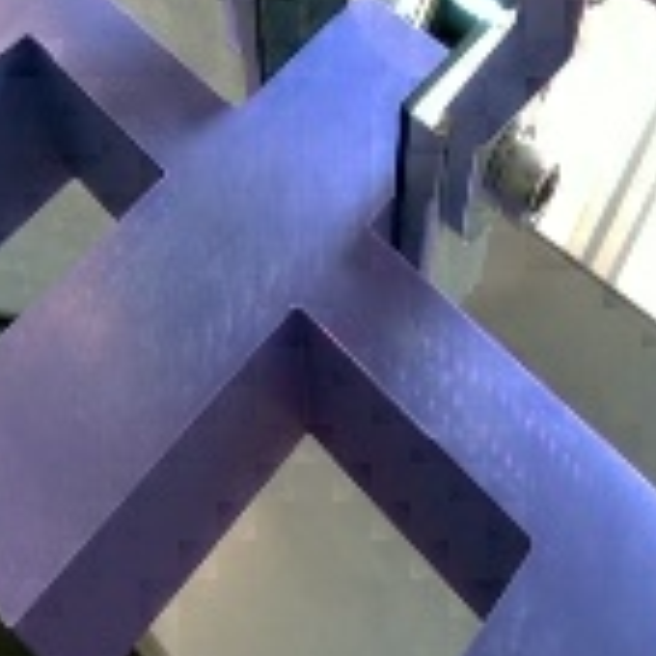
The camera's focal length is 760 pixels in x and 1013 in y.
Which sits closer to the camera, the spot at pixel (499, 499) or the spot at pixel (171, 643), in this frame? The spot at pixel (499, 499).
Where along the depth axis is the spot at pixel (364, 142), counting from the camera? 12.5 cm.
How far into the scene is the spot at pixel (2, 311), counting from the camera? 34.9 cm.
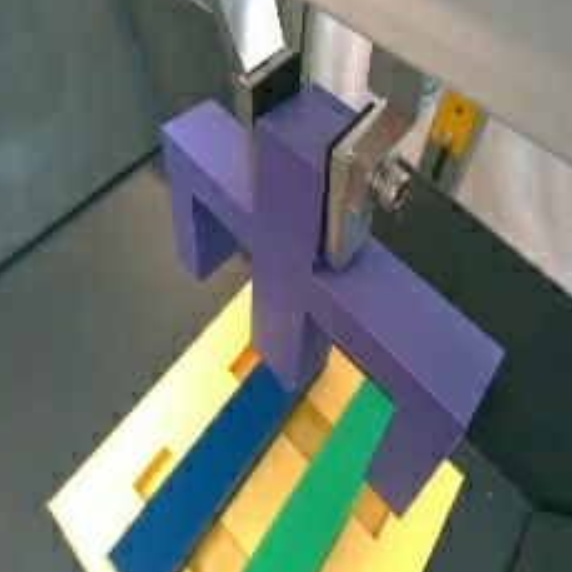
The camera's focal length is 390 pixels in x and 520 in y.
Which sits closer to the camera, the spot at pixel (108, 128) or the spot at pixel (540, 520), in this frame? The spot at pixel (540, 520).
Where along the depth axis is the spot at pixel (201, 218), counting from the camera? 20.0 cm.
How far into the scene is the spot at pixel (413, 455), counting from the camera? 14.1 cm.
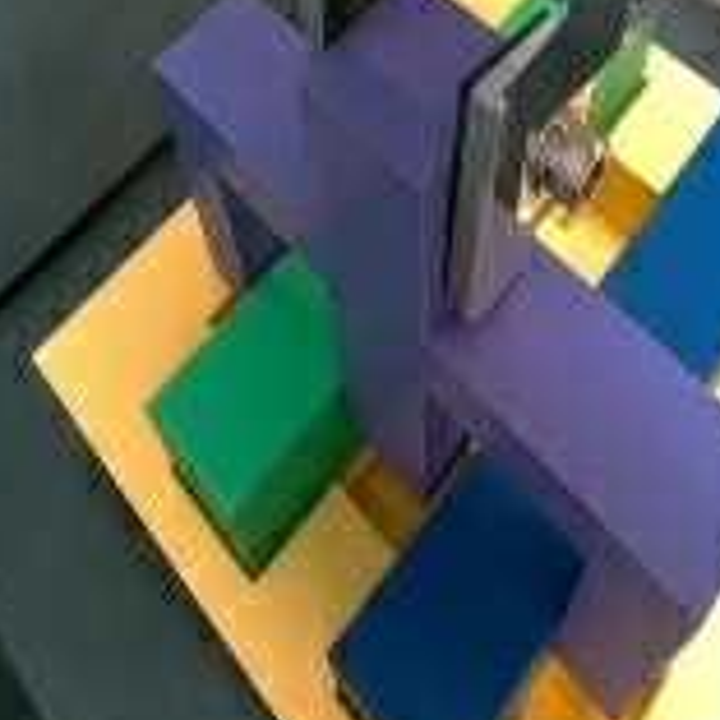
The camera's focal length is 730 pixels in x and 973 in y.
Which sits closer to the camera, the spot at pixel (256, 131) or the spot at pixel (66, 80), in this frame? The spot at pixel (256, 131).
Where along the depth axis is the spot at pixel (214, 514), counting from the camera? 20.2 cm.
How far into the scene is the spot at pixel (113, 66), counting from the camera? 32.4 cm.
